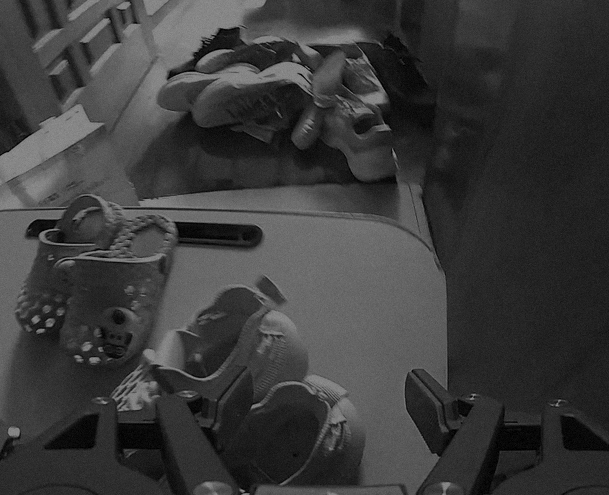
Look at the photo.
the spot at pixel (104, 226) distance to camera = 32.9cm.
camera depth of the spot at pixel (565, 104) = 16.3cm.
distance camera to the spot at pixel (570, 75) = 15.3cm.
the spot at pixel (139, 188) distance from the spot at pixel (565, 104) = 81.2cm.
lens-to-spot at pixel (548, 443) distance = 5.9cm.
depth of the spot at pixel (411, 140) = 81.2cm.
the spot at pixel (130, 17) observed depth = 100.4cm.
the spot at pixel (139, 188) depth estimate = 80.4cm.
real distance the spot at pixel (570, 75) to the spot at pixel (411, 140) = 68.2cm.
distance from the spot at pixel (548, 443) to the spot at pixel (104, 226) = 36.0cm.
